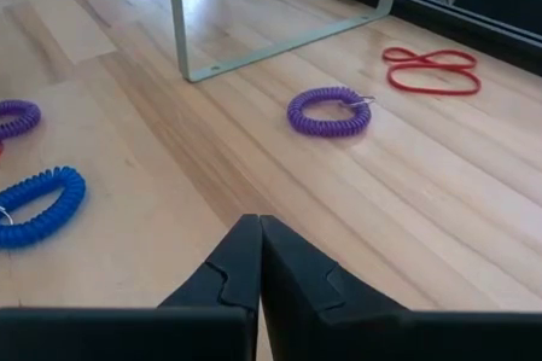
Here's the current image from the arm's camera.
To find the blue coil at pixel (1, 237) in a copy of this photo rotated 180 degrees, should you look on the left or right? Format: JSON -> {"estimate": "right"}
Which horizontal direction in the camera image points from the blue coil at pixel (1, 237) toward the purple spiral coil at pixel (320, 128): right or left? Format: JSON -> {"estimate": "right"}
